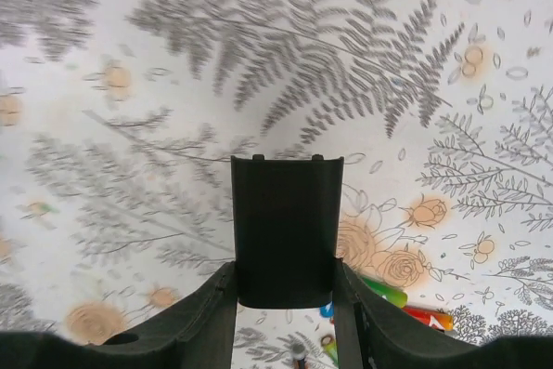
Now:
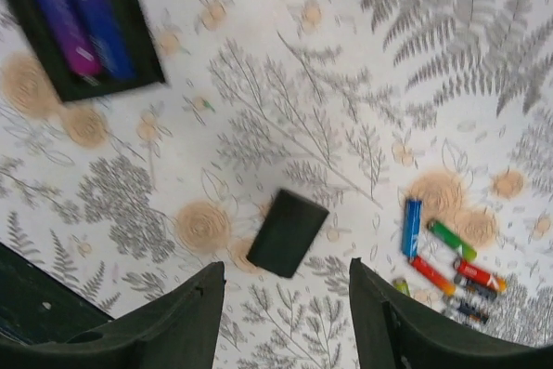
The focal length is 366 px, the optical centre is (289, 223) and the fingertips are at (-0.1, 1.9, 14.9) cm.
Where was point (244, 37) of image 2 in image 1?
[53, 125]
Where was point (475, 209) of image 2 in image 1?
[394, 248]
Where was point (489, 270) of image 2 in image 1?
[430, 307]
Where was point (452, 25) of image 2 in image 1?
[295, 43]
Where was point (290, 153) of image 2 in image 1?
[157, 236]
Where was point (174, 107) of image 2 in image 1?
[14, 218]
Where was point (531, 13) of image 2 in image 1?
[393, 0]
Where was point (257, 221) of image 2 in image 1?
[151, 310]
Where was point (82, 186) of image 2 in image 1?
out of view
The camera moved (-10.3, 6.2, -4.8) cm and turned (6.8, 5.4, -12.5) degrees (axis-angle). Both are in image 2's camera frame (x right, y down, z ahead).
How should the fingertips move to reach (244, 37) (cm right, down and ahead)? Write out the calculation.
In image 1: (53, 125)
Lens distortion: small
Corrected for the turn = (53, 125) rotated by (-6.8, -5.4, 12.5) degrees = (34, 112)
Shift in x = 34 - 244 = -210 px
Pixels from centre = 34 - 289 = -255 px
Depth = (focal length × move right - pixels from centre × move ahead) / shift = (366 × (-10.3) - (-255) × (-4.8)) / (-210) = (-3769.8 - 1224) / (-210) = -4993.8 / (-210) = 23.8 cm
Right of the camera = (x - centre x) × depth / focal length = (244 - 289) × 23.8 / 366 = -2.9 cm
Down from the camera = (y - centre y) × depth / focal length = (37 - 223) × 23.8 / 366 = -12.1 cm
Offset = (right, down, depth) - fingertips = (-2.9, -12.1, 23.8) - (-0.1, 1.9, 14.9) = (-2.8, -14.0, 8.9) cm
Between the fingers? no
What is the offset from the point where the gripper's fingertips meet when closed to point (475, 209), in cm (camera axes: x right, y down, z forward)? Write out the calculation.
In image 1: (394, 248)
Lens distortion: small
Corrected for the turn = (394, 248) rotated by (-6.8, -5.4, 12.5) degrees = (347, 309)
Shift in x = 347 - 475 = -128 px
Pixels from centre = 347 - 289 = 58 px
Depth = (focal length × move right - pixels from centre × move ahead) / shift = (366 × (-10.3) - 58 × (-4.8)) / (-128) = (-3769.8 - (-278.4)) / (-128) = -3491.4 / (-128) = 27.3 cm
Right of the camera = (x - centre x) × depth / focal length = (475 - 289) × 27.3 / 366 = 13.9 cm
Down from the camera = (y - centre y) × depth / focal length = (209 - 223) × 27.3 / 366 = -1.0 cm
Offset = (right, down, depth) - fingertips = (13.9, -1.0, 27.3) - (-0.1, 1.9, 14.9) = (14.0, -2.9, 12.4) cm
Between the fingers? no
